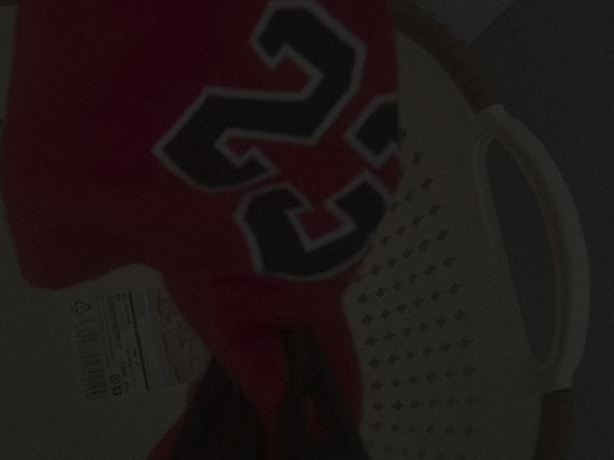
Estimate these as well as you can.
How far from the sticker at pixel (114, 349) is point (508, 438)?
20.5 cm
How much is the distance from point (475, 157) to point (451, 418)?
11.4 cm
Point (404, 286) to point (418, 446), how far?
8.2 cm
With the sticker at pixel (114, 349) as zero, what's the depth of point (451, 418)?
-5.9 cm
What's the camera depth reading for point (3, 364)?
33.1 cm
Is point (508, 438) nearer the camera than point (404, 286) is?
yep
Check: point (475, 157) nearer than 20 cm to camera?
nope
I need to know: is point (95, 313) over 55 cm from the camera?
nope
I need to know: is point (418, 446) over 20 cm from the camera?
yep
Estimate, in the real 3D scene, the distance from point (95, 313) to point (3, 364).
5.4 cm
